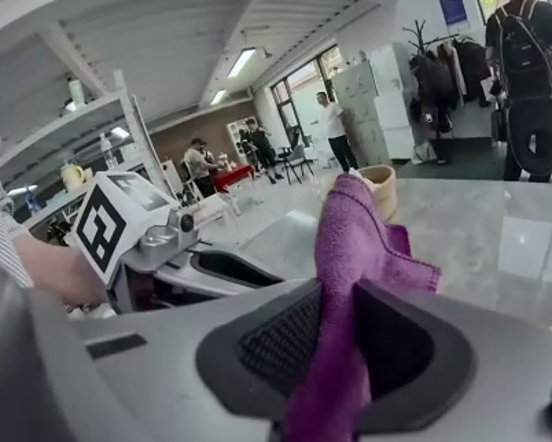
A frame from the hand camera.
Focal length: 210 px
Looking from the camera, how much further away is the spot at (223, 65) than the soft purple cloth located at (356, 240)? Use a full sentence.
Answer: The front-to-back separation from the soft purple cloth located at (356, 240) back to the spot at (223, 65) is 350 cm.
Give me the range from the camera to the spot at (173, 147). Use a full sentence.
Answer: The distance from the camera to the spot at (173, 147) is 556 cm.
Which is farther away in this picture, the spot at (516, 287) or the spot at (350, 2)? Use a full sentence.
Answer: Between the spot at (516, 287) and the spot at (350, 2), the greater distance from the camera belongs to the spot at (350, 2).
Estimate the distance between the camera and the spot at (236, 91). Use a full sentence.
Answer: The spot at (236, 91) lies at roughly 548 cm from the camera.
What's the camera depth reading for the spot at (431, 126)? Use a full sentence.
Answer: The spot at (431, 126) lies at roughly 172 cm from the camera.
